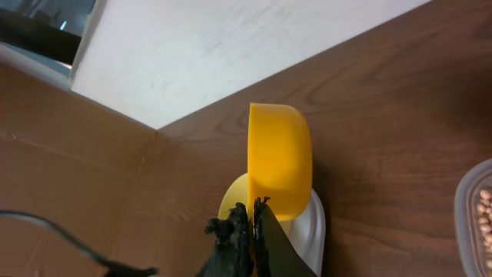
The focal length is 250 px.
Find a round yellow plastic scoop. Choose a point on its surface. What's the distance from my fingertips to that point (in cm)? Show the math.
Where the fingertips would meet: pixel (242, 228), depth ≈ 9.5 cm
Round yellow plastic scoop: pixel (279, 138), depth ≈ 11.3 cm
Forward = object depth − fingertip depth = 11.3 − 9.5 = 1.8 cm
Right of the fingertips ≈ 1.6 cm
Down from the fingertips ≈ -3.4 cm
Distance = √(forward² + right² + down²) = √(1.8² + 1.6² + (-3.4)²) = 4.2 cm
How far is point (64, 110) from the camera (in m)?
0.894
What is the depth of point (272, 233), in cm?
7.3
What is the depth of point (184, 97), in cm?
77.6
